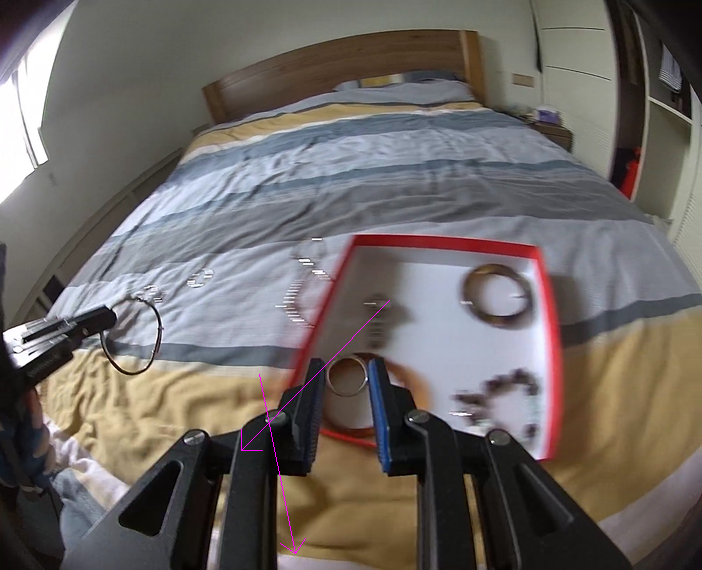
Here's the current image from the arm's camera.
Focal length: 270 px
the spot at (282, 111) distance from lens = 119.2 centimeters
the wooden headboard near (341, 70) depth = 121.6 centimeters
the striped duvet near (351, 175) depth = 52.1 centimeters
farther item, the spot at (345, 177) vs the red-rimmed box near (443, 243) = The spot at (345, 177)
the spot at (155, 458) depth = 17.8 centimeters
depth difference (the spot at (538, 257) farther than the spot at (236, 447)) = 15.3 centimeters
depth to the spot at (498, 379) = 19.0 centimeters
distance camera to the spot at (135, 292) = 40.1 centimeters
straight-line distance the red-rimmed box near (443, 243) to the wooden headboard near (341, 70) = 162.6 centimeters
